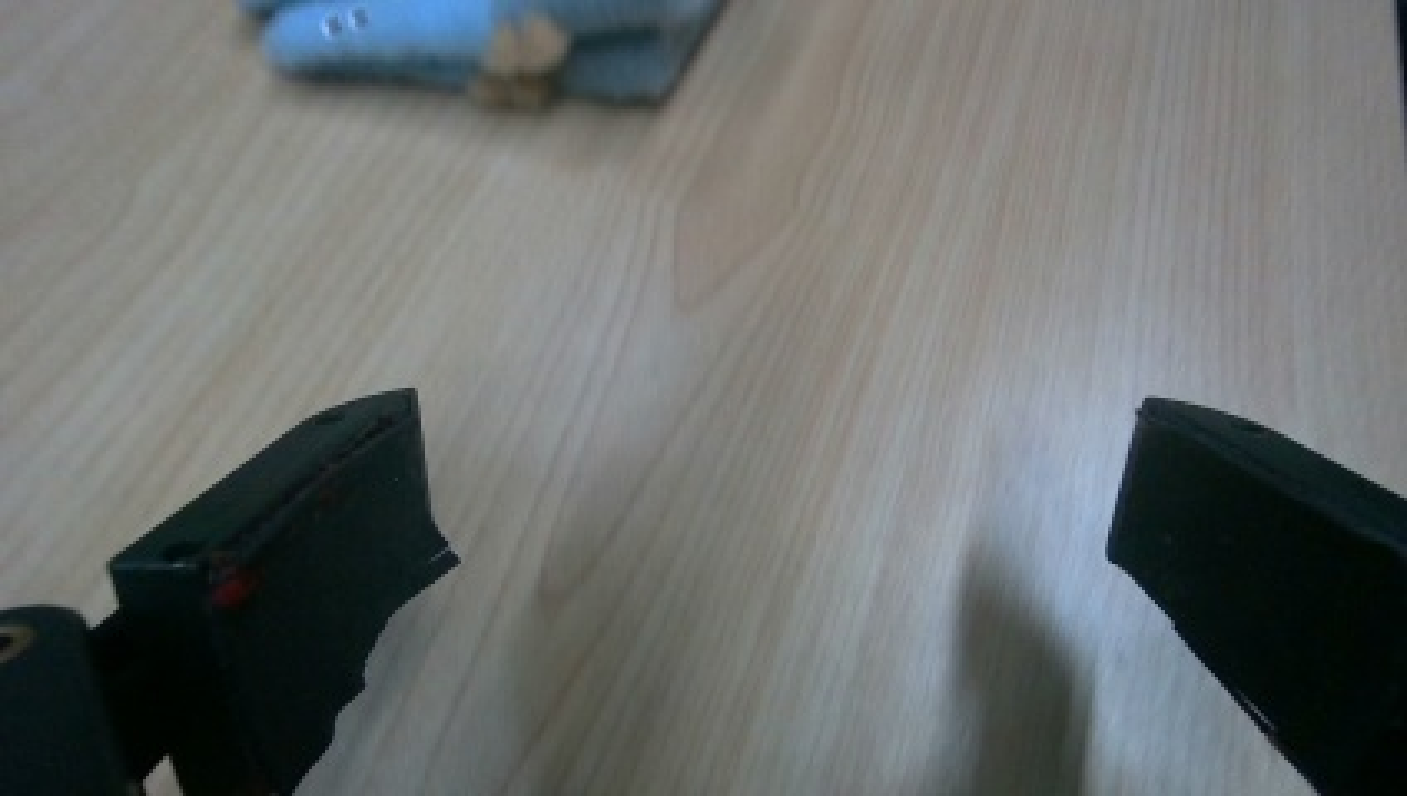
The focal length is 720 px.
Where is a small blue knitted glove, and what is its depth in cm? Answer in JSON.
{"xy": [499, 48], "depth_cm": 15.4}
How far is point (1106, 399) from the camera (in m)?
0.126
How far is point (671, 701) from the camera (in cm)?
10.6
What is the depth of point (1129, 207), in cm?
14.6
